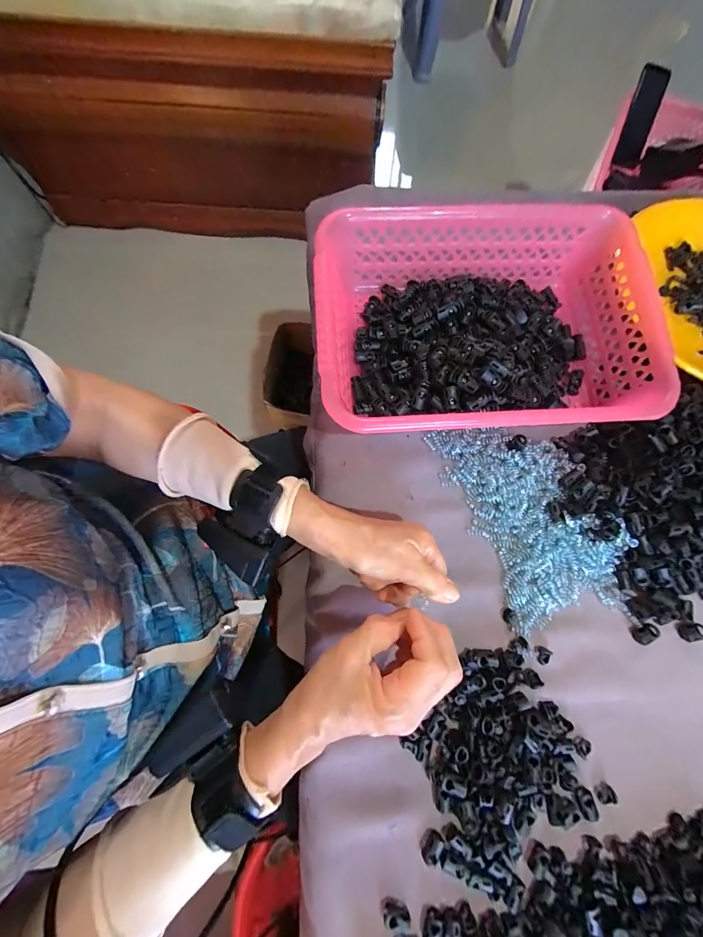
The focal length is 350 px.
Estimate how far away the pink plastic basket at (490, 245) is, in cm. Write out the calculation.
Edge pixels: (313, 324), (665, 315)
Actual size ≈ 34.2 cm
Size in pixels = √((665 − 313)² + (324 − 315)²) = 352 px
Distance = focal length × actual size / size in pixels = 350 × 34.2 / 352 = 34.0 cm
